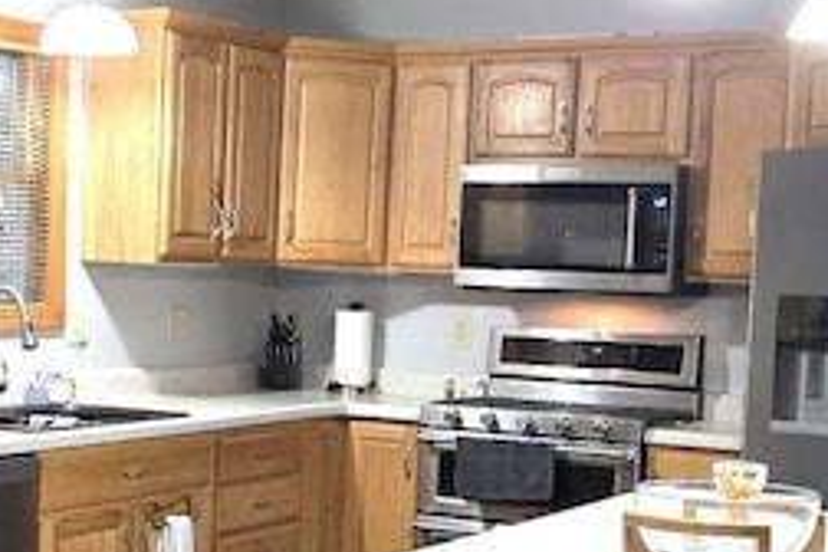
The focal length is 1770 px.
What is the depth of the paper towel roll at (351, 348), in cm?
650.0
